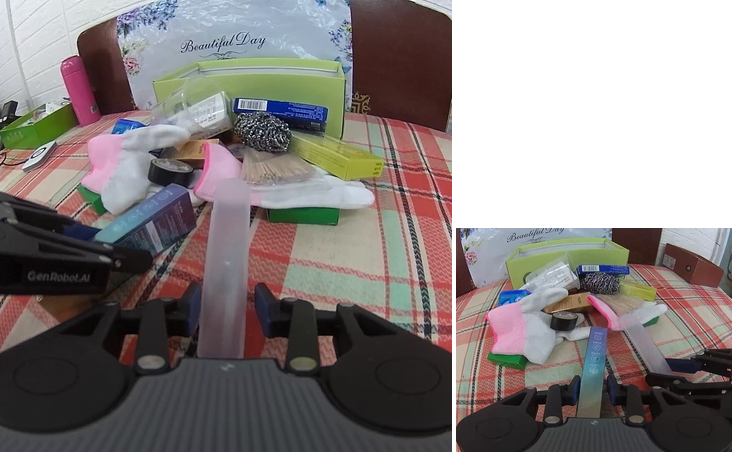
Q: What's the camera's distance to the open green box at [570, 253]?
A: Close to 25.5 cm.
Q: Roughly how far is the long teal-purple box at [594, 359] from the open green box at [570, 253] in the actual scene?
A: Looks like 23.5 cm.
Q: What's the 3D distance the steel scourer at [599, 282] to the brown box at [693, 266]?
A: Close to 40.0 cm.
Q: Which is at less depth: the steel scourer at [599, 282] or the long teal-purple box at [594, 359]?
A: That would be the long teal-purple box.
